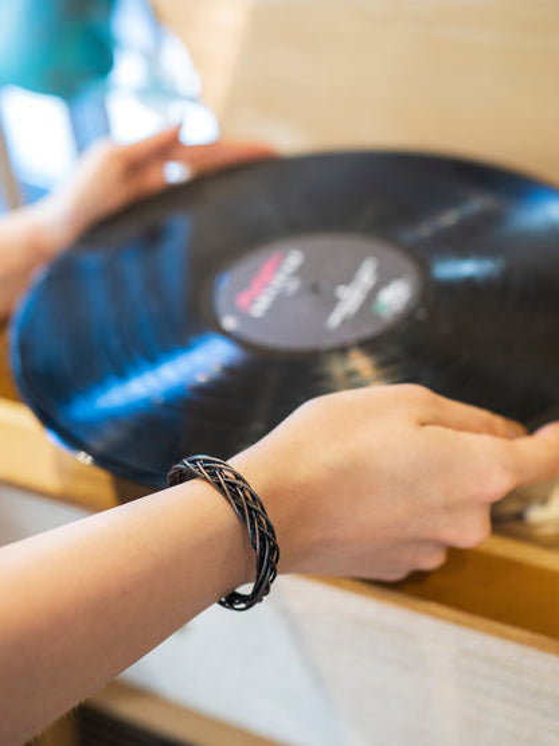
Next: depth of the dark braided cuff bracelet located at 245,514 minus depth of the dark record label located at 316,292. -0.165 m.
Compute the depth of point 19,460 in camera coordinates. About 0.607 m from the camera.
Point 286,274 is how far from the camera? 0.665 m from the camera.
